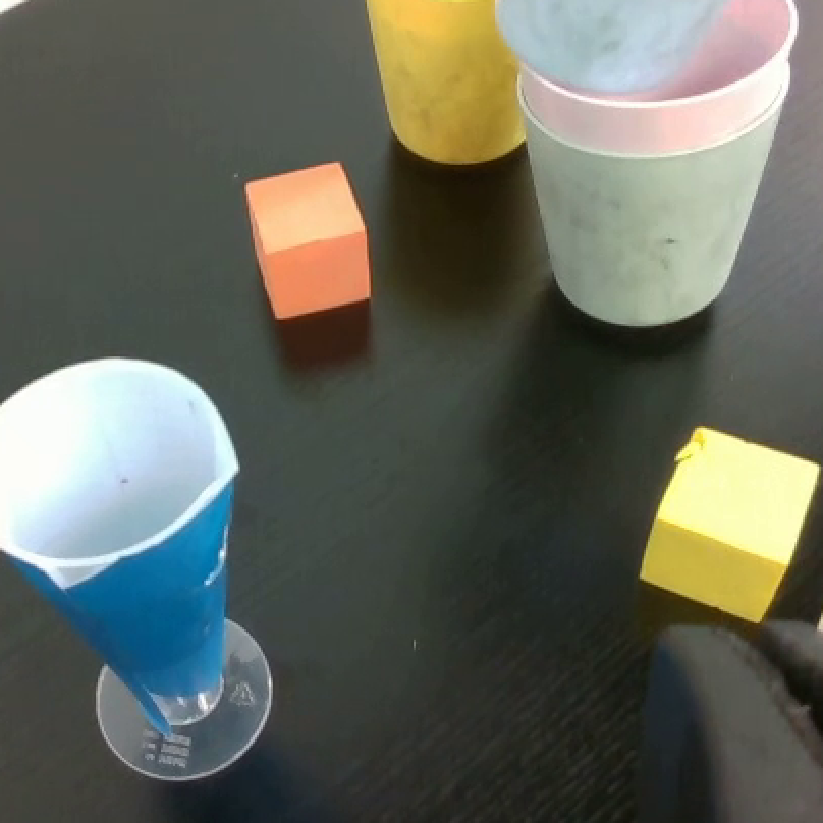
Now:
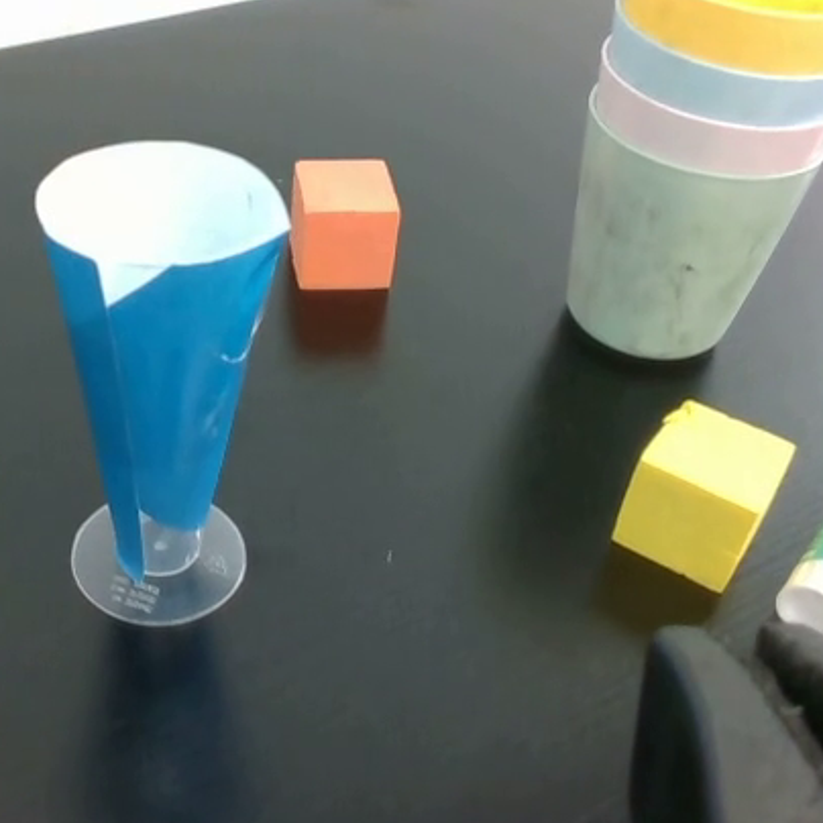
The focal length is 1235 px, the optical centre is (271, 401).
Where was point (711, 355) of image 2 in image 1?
[717, 308]
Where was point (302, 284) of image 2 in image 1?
[279, 314]
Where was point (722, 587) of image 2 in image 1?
[758, 619]
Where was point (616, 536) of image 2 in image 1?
[644, 575]
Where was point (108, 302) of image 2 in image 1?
[64, 586]
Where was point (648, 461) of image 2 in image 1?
[668, 517]
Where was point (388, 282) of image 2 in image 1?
[367, 292]
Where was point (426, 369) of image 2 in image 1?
[423, 397]
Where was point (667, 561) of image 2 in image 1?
[699, 597]
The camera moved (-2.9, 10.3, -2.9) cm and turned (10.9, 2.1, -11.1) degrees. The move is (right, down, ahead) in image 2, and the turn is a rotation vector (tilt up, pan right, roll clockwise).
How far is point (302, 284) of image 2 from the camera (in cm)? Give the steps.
In image 1: (279, 314)
Lens distortion: small
With the camera's turn undone = (279, 314) rotated by (-10.9, -2.1, 11.1) degrees = (228, 547)
Parallax in y = 547 − 284 = 263 px
Pixels from centre = 547 − 401 = 146 px
Depth = (focal length × move down − pixels from centre × move ahead) ÷ parallax = (1235 × 10.3 − 146 × (-2.9)) ÷ 263 = (12720.5 − (-423.4)) ÷ 263 = 13143.9 ÷ 263 = 50.0 cm
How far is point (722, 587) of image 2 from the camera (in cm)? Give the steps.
In image 1: (758, 619)
Lens distortion: small
With the camera's turn undone = (758, 619) rotated by (-10.9, -2.1, 11.1) degrees = (658, 959)
Parallax in y = 959 − 587 = 372 px
Pixels from centre = 959 − 401 = 558 px
Depth = (focal length × move down − pixels from centre × move ahead) ÷ parallax = (1235 × 10.3 − 558 × (-2.9)) ÷ 372 = (12720.5 − (-1618.2)) ÷ 372 = 14338.7 ÷ 372 = 38.5 cm
